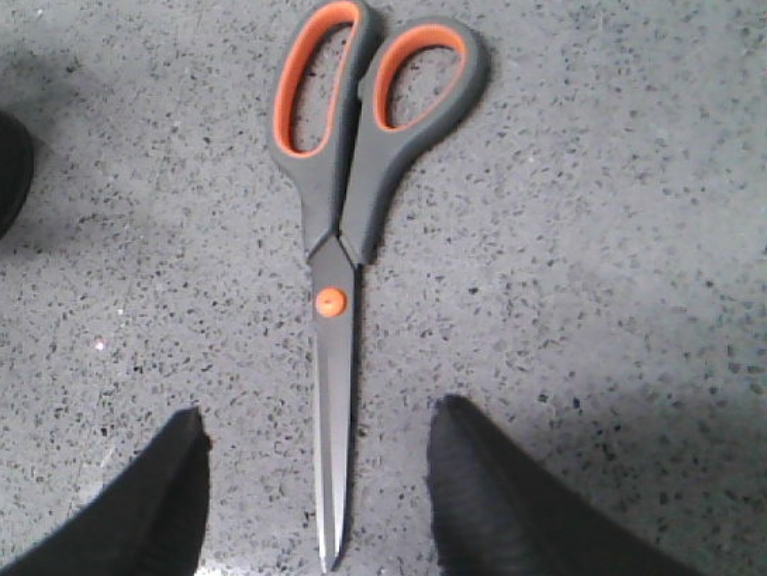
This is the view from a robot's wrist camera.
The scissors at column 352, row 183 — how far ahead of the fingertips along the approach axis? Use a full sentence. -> The axial distance from the jaws to the scissors at column 352, row 183 is 134 mm.
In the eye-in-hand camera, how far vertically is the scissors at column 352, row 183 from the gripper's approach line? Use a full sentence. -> The up/down offset of the scissors at column 352, row 183 from the tool axis, in the gripper's own frame, is 14 mm up.
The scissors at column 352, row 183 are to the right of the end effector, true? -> yes
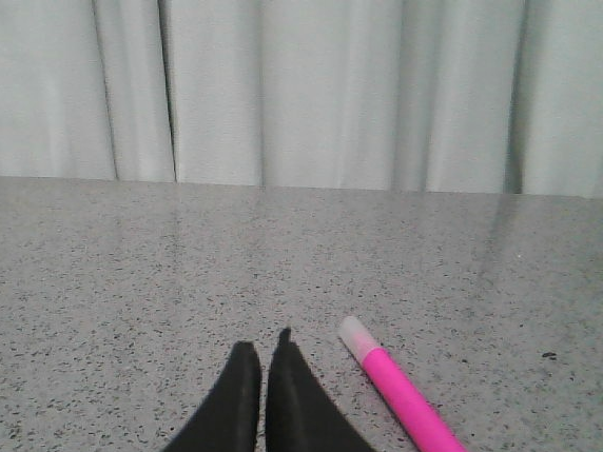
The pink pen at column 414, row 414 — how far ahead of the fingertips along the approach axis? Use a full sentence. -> The axial distance from the jaws to the pink pen at column 414, row 414 is 97 mm.
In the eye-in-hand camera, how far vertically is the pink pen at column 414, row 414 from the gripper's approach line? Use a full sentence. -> The up/down offset of the pink pen at column 414, row 414 from the tool axis, in the gripper's own frame, is 91 mm down.
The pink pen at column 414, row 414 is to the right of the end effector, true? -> yes
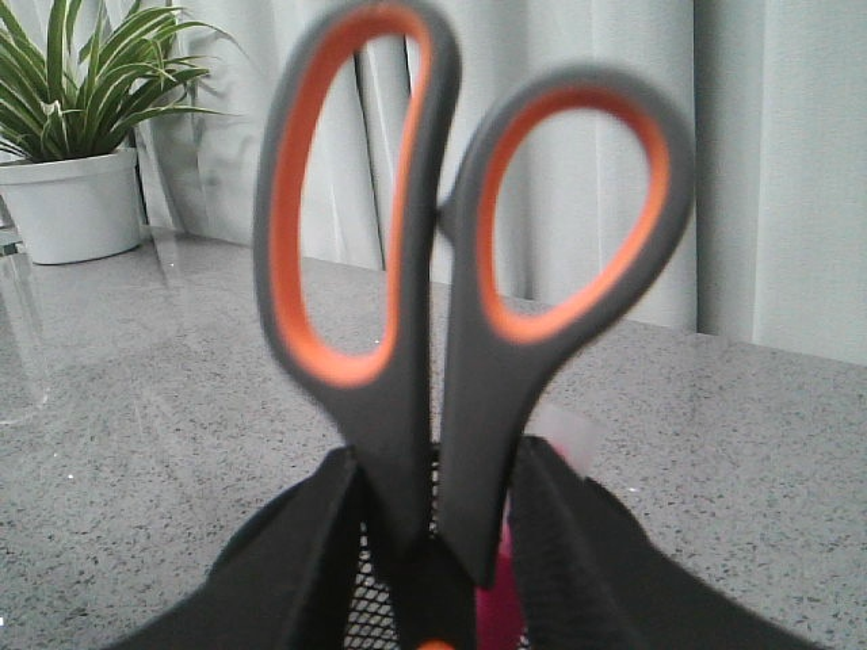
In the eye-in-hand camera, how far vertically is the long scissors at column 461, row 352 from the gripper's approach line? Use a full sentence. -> The up/down offset of the long scissors at column 461, row 352 from the tool axis, in the gripper's own frame, is 30 mm up.
